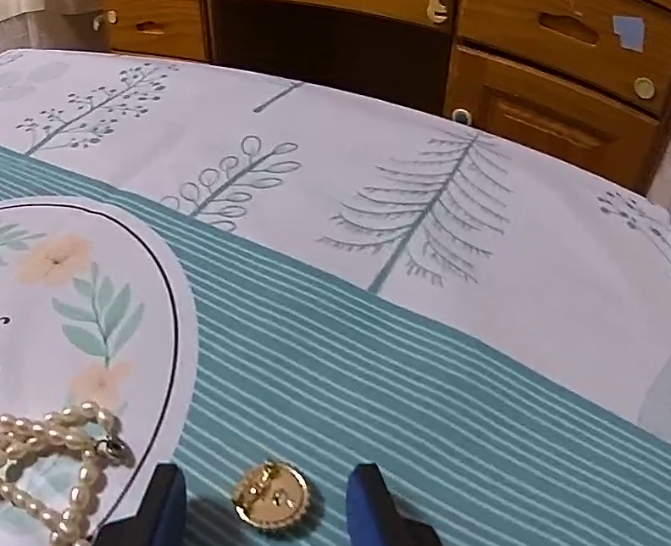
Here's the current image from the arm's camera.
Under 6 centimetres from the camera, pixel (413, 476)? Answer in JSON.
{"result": false}
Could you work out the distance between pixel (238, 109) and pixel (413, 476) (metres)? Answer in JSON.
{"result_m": 0.216}
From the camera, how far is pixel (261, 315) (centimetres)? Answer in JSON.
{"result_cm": 16.7}
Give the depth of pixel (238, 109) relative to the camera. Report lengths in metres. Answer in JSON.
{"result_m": 0.273}
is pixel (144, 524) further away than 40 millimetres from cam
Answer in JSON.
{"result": true}
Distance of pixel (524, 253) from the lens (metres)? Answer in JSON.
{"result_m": 0.197}
